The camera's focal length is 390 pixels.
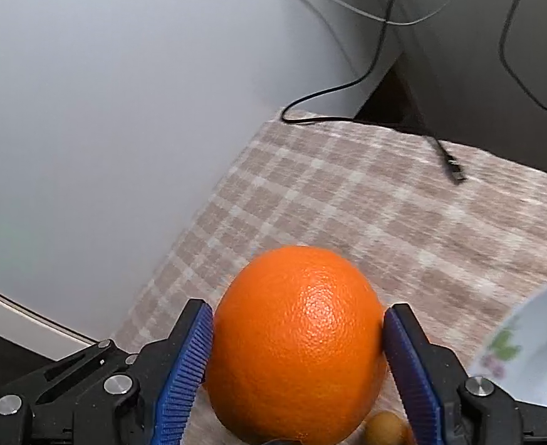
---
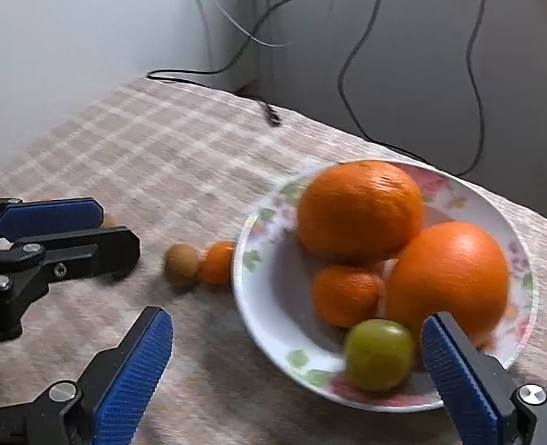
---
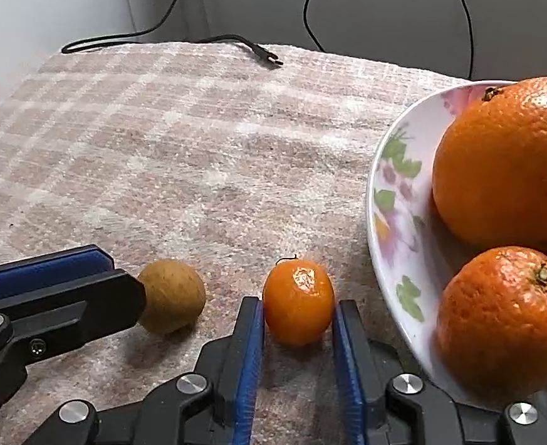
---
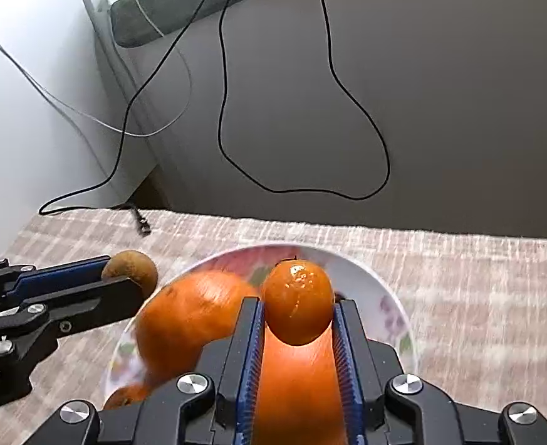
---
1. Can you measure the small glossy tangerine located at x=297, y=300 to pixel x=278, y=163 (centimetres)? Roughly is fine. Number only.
52
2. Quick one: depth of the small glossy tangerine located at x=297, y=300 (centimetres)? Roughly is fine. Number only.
12
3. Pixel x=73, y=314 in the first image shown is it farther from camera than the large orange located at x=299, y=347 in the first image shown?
Yep.
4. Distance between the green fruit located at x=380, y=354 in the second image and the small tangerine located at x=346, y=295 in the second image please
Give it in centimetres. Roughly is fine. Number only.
4
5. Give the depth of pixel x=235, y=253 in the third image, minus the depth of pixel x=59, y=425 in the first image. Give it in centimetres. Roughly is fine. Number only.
9
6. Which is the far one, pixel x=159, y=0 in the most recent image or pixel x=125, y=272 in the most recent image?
pixel x=159, y=0 in the most recent image
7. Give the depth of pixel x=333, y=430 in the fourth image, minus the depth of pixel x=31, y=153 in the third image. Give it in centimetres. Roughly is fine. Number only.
-7
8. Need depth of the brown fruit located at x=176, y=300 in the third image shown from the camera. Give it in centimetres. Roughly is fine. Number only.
12
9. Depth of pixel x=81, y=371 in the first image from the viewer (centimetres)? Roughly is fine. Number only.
15
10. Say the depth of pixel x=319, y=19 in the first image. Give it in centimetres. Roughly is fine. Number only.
46
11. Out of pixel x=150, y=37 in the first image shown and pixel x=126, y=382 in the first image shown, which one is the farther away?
pixel x=150, y=37 in the first image shown
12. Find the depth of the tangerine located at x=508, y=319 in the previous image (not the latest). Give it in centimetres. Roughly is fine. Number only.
7
